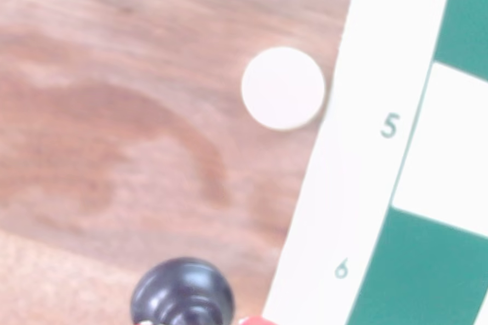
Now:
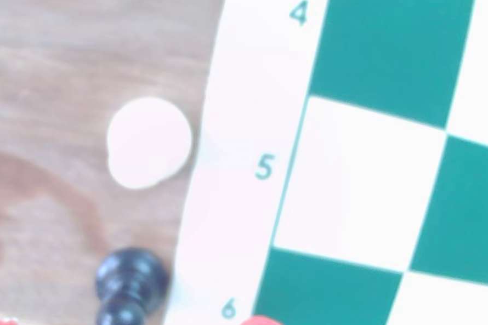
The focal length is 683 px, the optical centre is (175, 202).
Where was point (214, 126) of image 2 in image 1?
[345, 81]
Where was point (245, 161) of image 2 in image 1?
[372, 118]
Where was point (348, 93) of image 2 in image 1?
[466, 63]
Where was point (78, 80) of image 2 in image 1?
[216, 23]
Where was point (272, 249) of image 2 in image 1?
[390, 209]
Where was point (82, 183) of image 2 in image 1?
[208, 128]
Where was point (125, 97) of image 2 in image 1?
[260, 45]
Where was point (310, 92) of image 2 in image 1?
[434, 59]
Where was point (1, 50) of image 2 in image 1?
out of view
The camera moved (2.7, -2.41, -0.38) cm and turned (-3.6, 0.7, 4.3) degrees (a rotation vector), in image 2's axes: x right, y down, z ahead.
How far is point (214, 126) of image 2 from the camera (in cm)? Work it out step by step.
In image 1: (345, 81)
Lens distortion: too large to triangulate
Depth: about 16.0 cm
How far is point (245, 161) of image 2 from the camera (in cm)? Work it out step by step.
In image 1: (372, 118)
Lens distortion: too large to triangulate
Depth: about 16.2 cm
